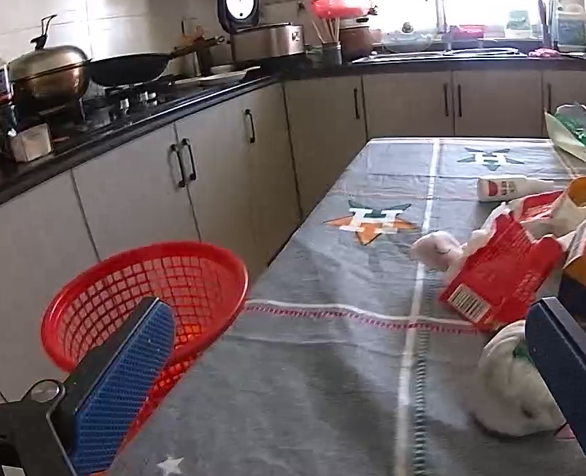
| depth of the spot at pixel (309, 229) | 45 cm |
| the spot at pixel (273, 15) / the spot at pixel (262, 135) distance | 97 cm |
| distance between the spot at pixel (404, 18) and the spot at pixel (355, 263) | 199 cm |
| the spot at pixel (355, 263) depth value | 38 cm |
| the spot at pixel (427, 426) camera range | 21 cm |
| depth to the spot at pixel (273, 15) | 210 cm |
